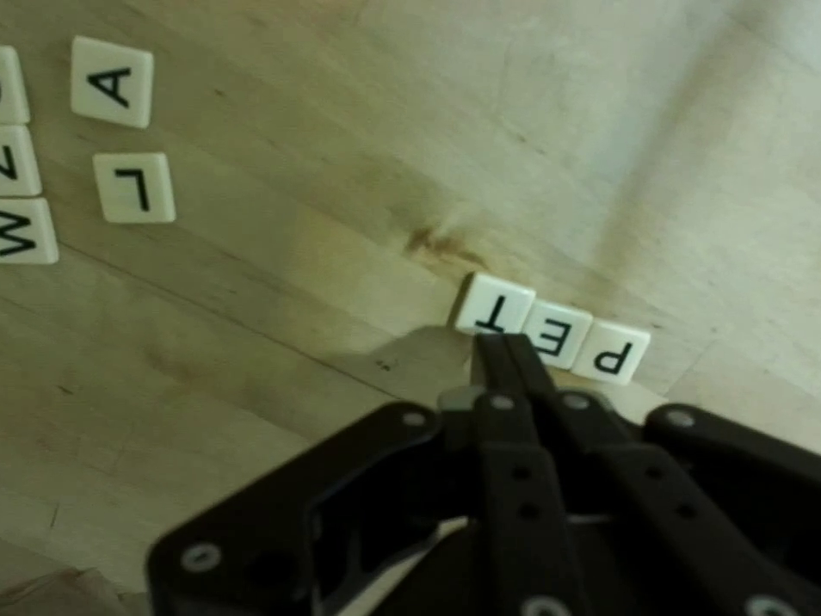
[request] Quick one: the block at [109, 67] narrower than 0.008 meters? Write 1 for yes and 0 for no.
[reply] 0
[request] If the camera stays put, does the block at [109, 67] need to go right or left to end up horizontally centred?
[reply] Right
